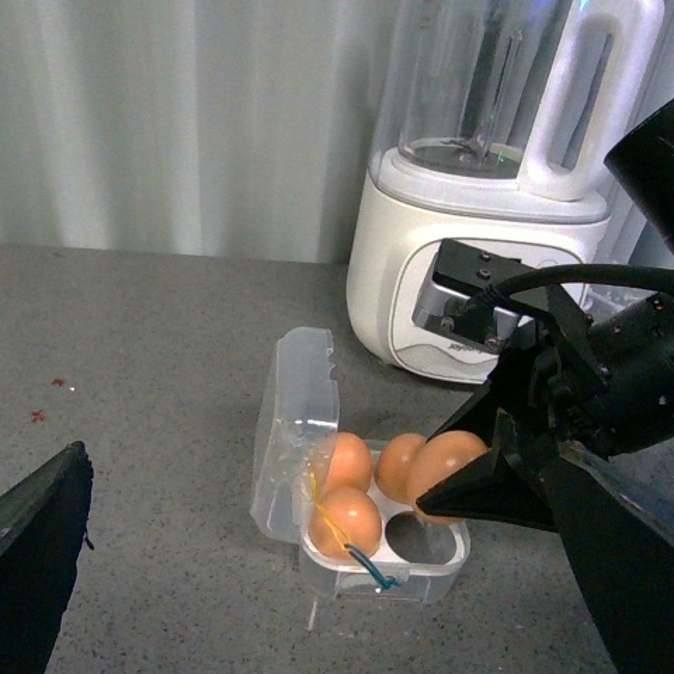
Q: In gripper-forward terms, how far away is the smooth orange-brown oval egg @ column 448, row 450 from the tips in meters? Reply in plain English.
A: Close to 0.149 m.
Q: L/R offset to the smooth orange-brown oval egg @ column 448, row 450 from the tips in meters? Reply in plain English.
A: Around 0.085 m to the right.
